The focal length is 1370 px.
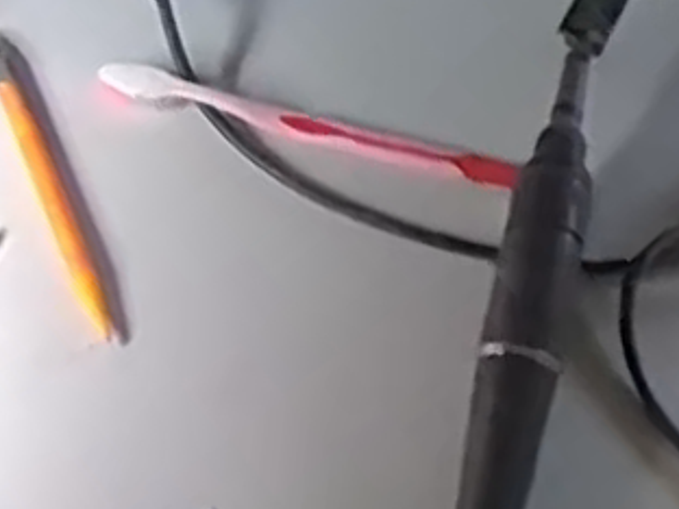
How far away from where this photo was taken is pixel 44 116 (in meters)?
0.488

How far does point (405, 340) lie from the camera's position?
439 mm

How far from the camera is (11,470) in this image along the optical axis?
0.431m

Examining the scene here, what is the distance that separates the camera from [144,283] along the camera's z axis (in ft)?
1.514

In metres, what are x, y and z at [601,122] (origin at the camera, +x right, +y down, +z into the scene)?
(0.092, -0.046, 0.485)

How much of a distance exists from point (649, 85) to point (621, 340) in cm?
10.5

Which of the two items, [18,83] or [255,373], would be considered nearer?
[255,373]

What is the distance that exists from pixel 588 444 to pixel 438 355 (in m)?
0.054

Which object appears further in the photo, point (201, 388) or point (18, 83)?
point (18, 83)

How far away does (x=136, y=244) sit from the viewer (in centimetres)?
46.7

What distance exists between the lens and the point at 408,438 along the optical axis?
0.428 m

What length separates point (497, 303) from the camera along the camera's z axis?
437 millimetres

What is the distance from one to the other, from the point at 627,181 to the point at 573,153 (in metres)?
0.041

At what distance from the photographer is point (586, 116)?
47.6cm

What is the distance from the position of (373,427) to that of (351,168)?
0.097m

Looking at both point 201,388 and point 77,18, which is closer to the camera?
point 201,388

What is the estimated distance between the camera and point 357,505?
0.424 m

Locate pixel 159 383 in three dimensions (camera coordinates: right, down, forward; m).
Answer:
(-0.059, 0.042, 0.447)

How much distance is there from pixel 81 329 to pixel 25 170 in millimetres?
65

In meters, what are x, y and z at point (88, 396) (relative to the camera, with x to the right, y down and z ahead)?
(-0.081, 0.046, 0.442)

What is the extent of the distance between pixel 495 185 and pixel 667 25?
0.095m
